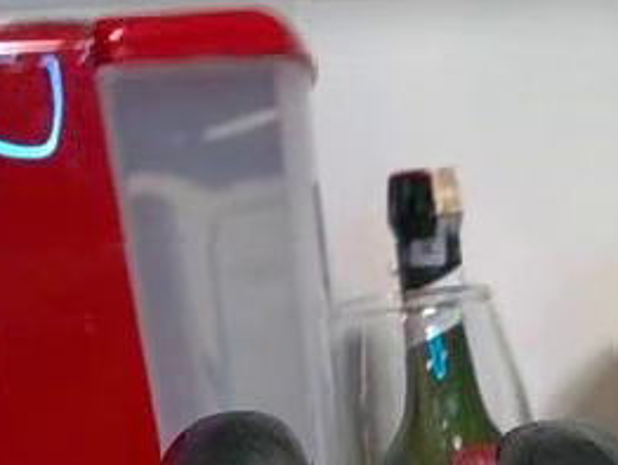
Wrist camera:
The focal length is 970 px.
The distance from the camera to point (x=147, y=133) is 21.0 centimetres.
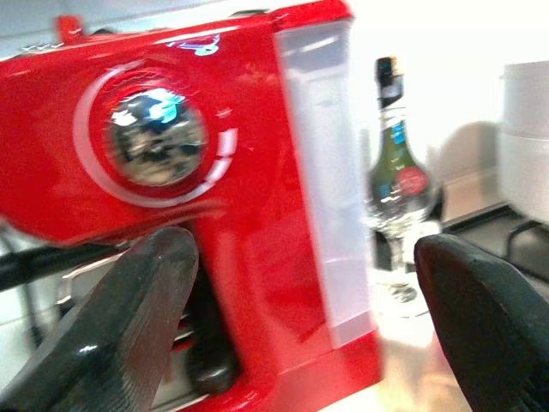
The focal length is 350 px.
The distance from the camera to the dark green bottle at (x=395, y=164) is 38.4 centimetres.
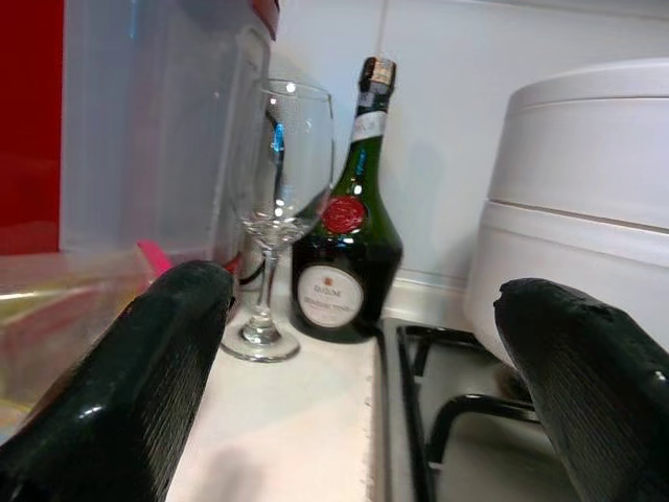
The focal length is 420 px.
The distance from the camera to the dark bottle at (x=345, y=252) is 35.6 centimetres.
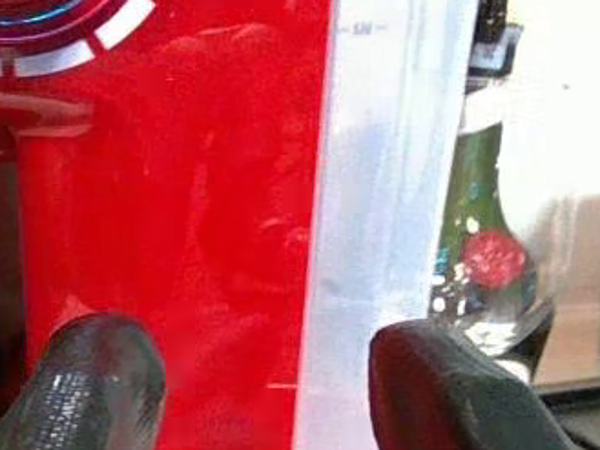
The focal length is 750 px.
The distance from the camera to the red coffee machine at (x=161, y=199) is 15.9 centimetres.
